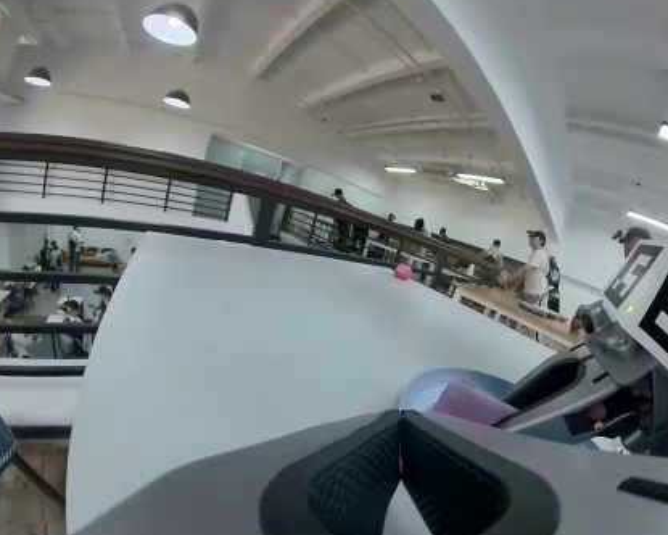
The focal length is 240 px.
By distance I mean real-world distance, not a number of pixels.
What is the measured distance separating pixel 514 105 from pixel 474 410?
2467 mm

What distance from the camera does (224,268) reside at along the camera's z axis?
22.12 inches

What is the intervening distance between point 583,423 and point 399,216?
6.501 metres

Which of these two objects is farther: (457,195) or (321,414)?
(457,195)

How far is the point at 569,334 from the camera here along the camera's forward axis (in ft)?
3.527

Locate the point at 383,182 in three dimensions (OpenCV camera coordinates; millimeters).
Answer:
(1312, -2381, 6570)

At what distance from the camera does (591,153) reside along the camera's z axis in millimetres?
2408

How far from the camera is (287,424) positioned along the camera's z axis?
0.190 m

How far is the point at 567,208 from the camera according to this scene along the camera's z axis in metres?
3.641

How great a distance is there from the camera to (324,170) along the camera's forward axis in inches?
272.37

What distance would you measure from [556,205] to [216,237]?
181.83 inches

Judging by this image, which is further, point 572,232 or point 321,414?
point 572,232

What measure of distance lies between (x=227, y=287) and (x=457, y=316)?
0.644 m

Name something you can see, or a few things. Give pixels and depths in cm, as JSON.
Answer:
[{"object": "plate", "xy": [432, 387], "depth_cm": 24.3}]

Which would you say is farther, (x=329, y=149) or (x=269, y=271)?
(x=329, y=149)

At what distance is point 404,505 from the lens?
0.127 meters

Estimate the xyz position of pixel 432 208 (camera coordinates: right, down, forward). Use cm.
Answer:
(241.3, -153.8, 574.8)

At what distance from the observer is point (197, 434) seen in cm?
15.7
